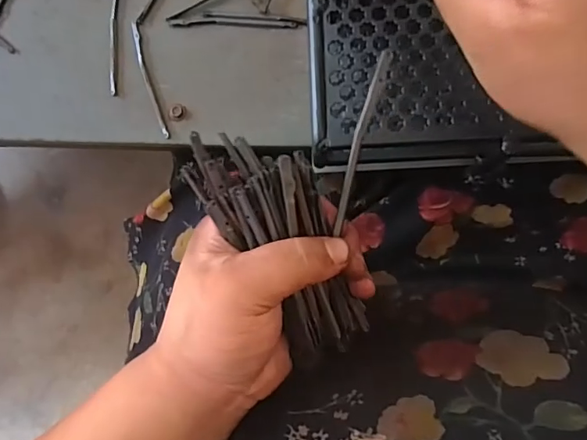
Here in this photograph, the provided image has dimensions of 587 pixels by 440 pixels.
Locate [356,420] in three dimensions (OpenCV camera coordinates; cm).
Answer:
(3.1, 9.9, 24.5)

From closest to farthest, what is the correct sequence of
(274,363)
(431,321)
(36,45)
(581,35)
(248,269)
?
(581,35)
(248,269)
(274,363)
(431,321)
(36,45)

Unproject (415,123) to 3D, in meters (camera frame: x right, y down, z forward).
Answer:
(0.063, -0.050, 0.260)

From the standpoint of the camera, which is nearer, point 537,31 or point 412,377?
point 537,31

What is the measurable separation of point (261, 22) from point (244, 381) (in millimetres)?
257

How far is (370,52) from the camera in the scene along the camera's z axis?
0.264 meters

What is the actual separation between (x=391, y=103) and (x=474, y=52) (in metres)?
0.074

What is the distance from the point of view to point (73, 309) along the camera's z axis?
2.867 feet

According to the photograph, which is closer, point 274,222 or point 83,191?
point 274,222

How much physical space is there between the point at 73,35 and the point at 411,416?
357 mm

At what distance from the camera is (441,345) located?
0.270m

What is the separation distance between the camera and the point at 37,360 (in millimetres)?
858

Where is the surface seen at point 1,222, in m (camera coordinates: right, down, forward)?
(-0.548, 0.005, 0.878)

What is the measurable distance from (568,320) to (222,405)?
19.6 cm

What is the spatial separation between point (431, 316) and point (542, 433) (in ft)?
0.265

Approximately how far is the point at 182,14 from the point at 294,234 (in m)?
0.232

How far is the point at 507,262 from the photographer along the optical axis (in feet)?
1.148

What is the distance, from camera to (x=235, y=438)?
0.855 ft

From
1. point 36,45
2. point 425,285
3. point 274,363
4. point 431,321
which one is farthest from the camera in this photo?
point 36,45

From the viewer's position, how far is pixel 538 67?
176mm

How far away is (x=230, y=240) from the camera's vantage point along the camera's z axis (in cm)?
23.2

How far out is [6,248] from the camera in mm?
864

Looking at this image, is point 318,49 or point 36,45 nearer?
point 318,49
